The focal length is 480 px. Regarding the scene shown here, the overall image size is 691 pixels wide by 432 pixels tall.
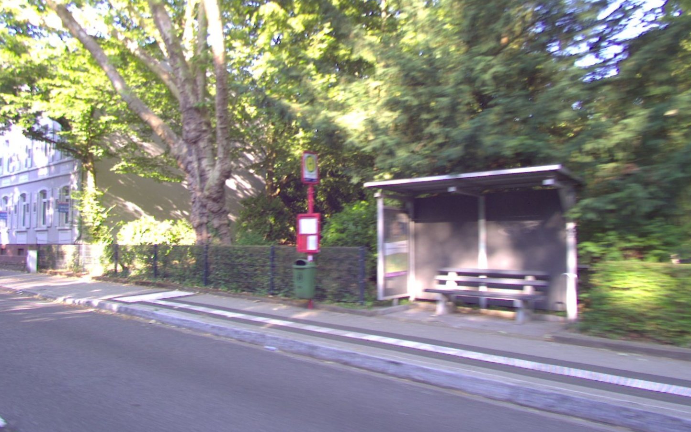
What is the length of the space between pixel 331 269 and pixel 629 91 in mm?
5755

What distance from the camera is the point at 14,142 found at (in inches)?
1039

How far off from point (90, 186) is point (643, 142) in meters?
19.1

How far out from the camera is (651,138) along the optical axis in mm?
7529

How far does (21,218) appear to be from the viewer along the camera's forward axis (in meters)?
25.7

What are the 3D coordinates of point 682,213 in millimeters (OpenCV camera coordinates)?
(4870, -34, 7382)

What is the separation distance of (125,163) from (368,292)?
17.3 metres

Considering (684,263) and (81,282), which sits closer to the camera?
(684,263)

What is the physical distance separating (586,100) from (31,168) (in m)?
26.7

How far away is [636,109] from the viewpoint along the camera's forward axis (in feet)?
29.3

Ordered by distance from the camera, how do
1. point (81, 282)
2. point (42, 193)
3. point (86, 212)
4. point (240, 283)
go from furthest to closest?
1. point (42, 193)
2. point (86, 212)
3. point (81, 282)
4. point (240, 283)

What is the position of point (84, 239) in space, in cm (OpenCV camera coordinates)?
(-1120, 97, 1961)

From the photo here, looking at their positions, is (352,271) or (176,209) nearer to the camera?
(352,271)

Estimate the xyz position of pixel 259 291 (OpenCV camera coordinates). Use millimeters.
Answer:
(-1985, 1681, 10792)

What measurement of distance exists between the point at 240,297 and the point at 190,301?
1123mm

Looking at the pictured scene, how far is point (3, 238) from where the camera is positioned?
26.7 m

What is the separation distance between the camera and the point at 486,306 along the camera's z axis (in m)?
8.89

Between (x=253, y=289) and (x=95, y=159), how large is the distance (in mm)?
15139

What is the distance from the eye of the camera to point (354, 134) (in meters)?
8.97

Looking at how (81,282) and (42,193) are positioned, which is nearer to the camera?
(81,282)

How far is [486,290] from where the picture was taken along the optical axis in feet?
29.3

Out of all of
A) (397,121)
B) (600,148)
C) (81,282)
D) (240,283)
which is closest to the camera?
(600,148)

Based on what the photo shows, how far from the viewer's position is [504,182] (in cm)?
904
